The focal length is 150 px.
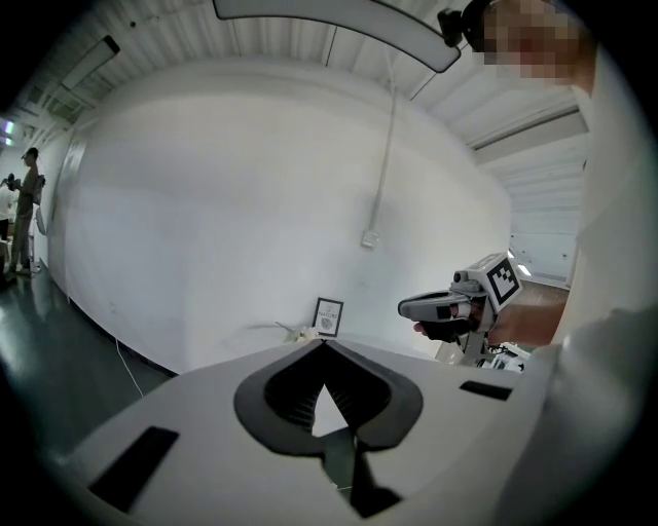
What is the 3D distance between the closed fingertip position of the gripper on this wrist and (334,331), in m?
0.812

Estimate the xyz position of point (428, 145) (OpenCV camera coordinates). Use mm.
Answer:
(786, -916, 918)

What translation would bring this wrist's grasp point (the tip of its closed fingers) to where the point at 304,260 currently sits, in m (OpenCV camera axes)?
(-0.133, -0.060, 0.722)

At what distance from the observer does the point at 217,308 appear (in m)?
0.761

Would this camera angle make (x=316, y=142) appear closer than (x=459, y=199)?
Yes

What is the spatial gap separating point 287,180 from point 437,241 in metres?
1.090

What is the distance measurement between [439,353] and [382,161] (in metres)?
1.626

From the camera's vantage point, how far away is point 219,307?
2.503 feet

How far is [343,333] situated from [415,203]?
0.971 meters

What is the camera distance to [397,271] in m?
0.947

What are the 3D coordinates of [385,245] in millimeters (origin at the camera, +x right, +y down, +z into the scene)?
(349, -103, 913)

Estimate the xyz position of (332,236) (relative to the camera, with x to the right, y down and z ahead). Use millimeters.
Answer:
(26, -139, 849)

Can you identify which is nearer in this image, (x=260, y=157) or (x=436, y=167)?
(x=260, y=157)

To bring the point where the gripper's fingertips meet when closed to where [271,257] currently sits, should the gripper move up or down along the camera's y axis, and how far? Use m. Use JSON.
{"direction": "up", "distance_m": 0.077}

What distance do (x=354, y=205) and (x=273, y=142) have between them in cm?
59.8

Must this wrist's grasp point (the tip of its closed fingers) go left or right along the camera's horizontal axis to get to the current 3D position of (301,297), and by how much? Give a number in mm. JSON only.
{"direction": "left", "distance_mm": 155}

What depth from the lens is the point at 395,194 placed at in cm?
89.8

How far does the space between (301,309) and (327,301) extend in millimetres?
154

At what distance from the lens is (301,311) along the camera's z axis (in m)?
0.852

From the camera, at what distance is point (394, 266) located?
3.080 ft

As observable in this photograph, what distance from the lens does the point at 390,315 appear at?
96.8 centimetres

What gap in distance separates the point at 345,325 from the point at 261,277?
1.872ft

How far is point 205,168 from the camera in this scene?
0.669 metres

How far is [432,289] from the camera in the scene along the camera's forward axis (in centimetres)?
102.4
